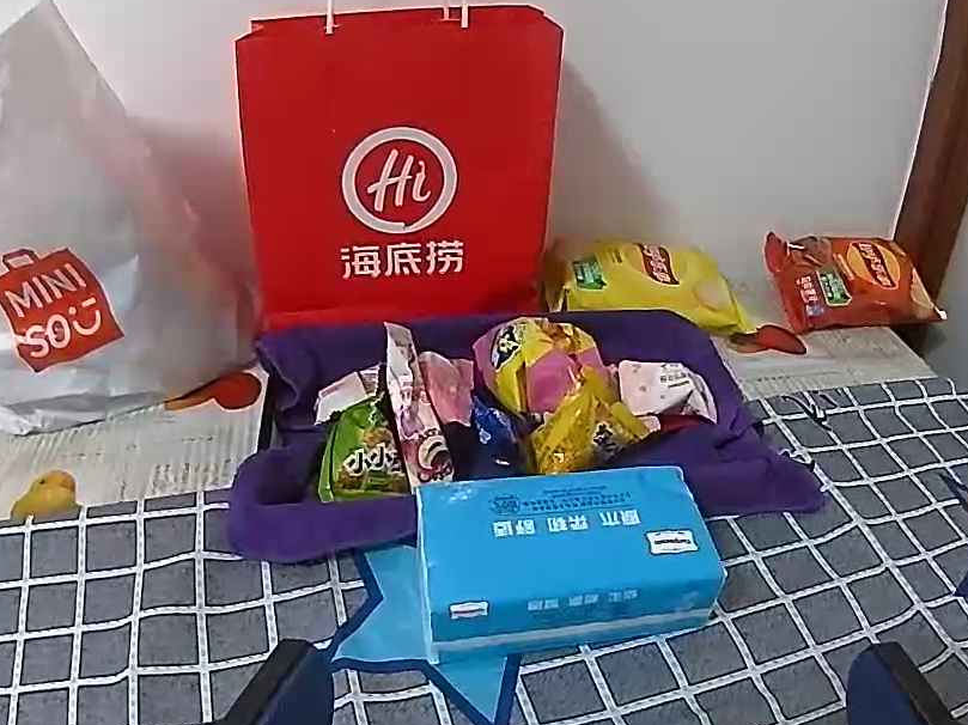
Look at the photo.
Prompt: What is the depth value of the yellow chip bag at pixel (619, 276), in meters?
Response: approx. 0.637m

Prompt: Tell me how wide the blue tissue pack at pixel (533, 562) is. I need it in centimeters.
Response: approx. 9.3cm

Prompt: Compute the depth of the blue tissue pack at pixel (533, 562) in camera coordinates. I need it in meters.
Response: approx. 0.366m

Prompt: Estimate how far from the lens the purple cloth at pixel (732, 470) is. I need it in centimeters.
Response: approx. 46.8cm

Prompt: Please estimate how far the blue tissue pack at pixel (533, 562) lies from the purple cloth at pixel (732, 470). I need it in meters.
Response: approx. 0.163m

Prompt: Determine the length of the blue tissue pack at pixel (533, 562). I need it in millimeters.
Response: approx. 153mm

